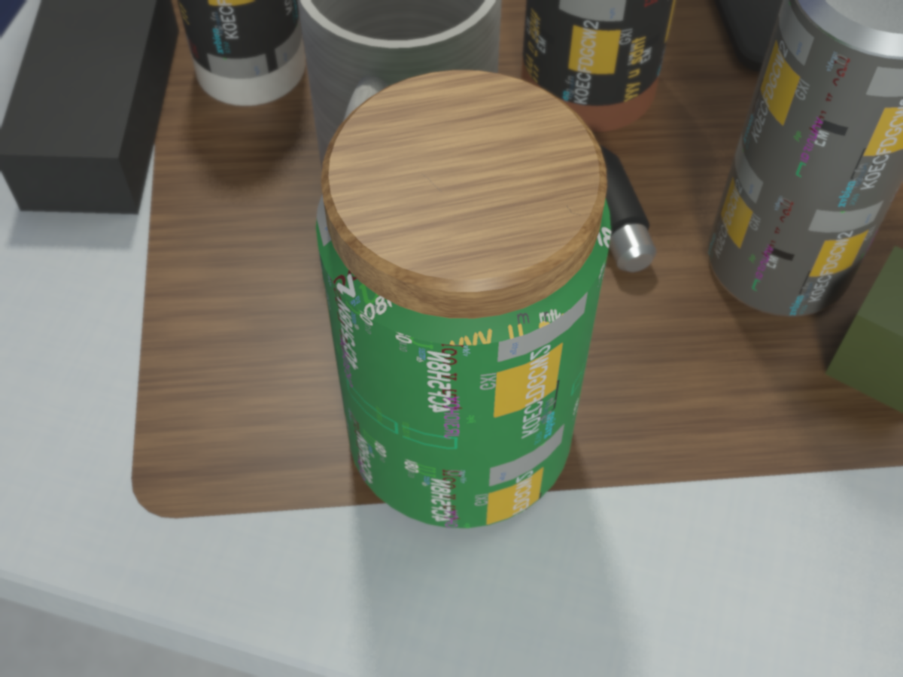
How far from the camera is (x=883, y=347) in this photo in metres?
0.384

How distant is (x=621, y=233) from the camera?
0.424 metres

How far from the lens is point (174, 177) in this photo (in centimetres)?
45.7

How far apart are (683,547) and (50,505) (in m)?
0.205

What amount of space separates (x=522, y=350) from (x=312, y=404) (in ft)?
0.444

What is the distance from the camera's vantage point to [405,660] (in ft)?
1.175

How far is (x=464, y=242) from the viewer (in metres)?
0.271

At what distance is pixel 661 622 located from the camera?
0.364 metres

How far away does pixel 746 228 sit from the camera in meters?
0.395

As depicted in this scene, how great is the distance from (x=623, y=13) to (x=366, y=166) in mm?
174

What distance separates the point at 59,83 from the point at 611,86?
207 millimetres

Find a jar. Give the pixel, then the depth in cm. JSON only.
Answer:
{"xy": [462, 289], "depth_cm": 26.6}

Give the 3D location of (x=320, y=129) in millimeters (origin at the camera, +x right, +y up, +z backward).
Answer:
(-47, 75, -421)

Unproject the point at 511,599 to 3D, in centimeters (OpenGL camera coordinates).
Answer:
(1.9, -8.1, -36.8)

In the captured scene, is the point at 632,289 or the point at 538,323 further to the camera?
the point at 632,289

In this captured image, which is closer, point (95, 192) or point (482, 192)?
point (482, 192)

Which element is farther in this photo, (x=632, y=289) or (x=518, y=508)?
(x=632, y=289)

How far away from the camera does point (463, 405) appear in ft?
1.002
